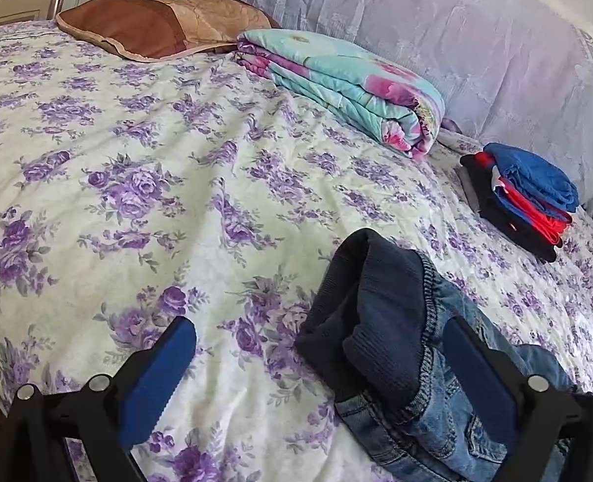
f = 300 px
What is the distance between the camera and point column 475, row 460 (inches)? 4.5 in
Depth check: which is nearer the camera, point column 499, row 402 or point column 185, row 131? point column 499, row 402
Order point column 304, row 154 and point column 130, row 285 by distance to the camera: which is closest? point column 130, row 285
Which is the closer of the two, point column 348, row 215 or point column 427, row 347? point column 427, row 347
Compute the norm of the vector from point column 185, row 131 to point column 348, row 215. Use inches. 7.1 in
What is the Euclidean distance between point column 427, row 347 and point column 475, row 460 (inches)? 3.1 in
